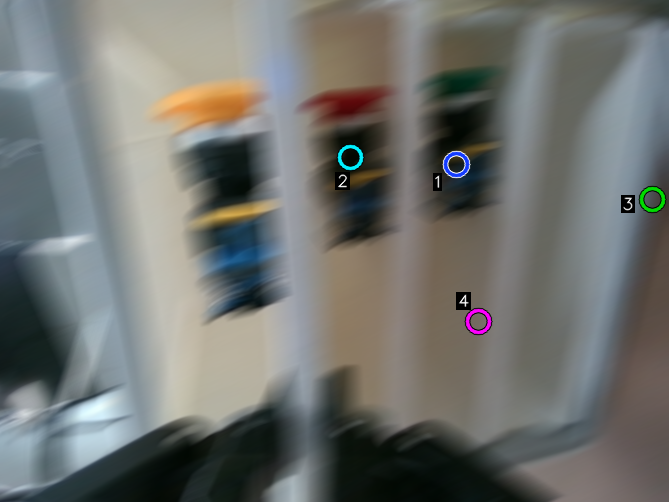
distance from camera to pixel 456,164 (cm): 23
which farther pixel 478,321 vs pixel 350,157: pixel 478,321
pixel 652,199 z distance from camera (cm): 23
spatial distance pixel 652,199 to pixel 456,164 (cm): 11
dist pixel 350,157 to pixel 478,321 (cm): 13
